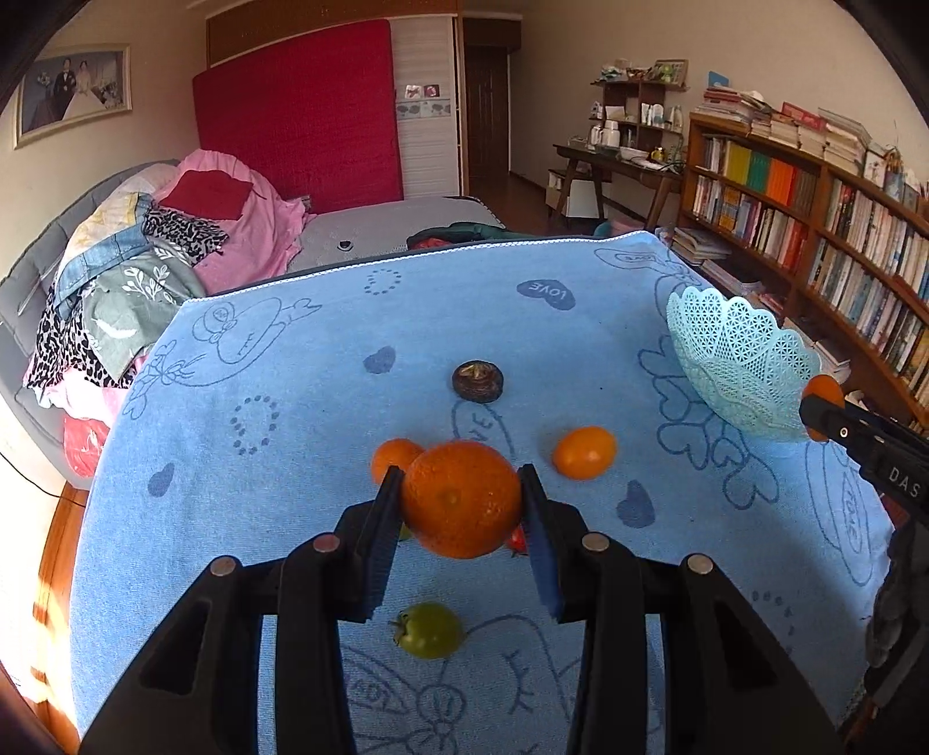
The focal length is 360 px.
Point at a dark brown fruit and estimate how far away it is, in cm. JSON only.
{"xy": [475, 381], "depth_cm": 28.4}
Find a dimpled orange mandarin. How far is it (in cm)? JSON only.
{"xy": [463, 499], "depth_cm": 9.6}
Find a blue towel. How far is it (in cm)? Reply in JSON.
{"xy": [259, 410], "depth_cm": 28.3}
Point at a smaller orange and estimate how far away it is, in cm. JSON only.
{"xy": [585, 452], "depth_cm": 22.4}
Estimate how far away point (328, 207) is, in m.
2.602
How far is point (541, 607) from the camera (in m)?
0.177
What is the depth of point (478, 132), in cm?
437.1
